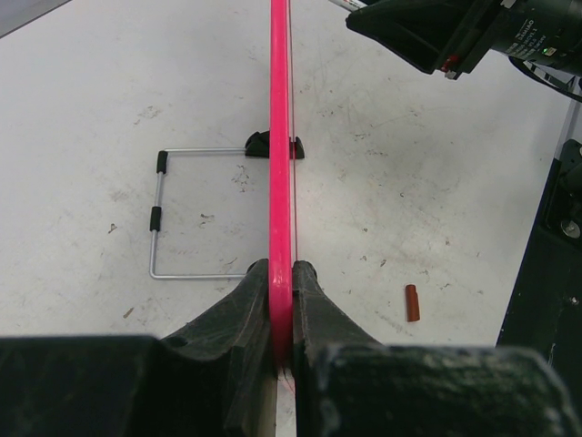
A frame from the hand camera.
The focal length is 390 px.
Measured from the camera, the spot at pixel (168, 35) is 54.9 centimetres away.
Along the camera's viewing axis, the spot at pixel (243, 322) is 8.7 centimetres out.
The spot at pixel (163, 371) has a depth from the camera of 3.8 centimetres.
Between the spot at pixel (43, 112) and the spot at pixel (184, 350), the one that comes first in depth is the spot at pixel (184, 350).
